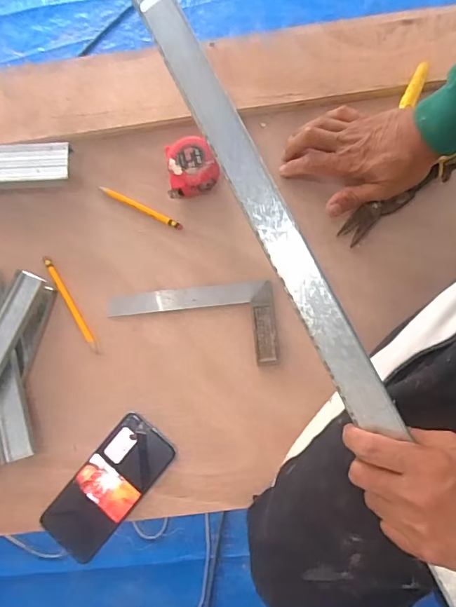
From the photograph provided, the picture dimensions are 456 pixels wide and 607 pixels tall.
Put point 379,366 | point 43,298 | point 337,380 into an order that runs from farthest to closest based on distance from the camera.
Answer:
point 43,298
point 379,366
point 337,380

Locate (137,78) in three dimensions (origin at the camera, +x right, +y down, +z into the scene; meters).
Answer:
(-0.118, -0.291, 0.581)

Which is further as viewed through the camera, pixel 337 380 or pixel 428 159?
pixel 428 159

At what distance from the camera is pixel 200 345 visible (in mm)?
533

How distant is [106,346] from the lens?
0.535 metres

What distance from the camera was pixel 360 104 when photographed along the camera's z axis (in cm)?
58.2

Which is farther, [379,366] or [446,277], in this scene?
[446,277]

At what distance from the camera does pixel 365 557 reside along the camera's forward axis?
395mm

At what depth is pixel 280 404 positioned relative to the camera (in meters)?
0.511

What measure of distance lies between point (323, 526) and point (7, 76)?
0.653 metres

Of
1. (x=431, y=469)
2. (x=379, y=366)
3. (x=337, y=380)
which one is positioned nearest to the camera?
(x=431, y=469)

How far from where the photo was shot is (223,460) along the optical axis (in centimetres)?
50.5

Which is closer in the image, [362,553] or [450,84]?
[362,553]

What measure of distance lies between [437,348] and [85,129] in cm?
48.4

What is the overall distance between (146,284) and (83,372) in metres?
0.127

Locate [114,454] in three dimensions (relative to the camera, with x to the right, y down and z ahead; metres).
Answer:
(-0.127, 0.169, 0.503)

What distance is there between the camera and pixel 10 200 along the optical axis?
56.7cm

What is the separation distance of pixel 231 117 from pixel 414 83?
28.0cm

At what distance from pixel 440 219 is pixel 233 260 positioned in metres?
0.254

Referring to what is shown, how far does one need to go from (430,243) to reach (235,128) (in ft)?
0.930

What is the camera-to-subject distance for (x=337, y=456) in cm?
42.1

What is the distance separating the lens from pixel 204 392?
52.5 cm

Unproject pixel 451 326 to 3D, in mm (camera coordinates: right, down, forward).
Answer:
(204, 22, 411)
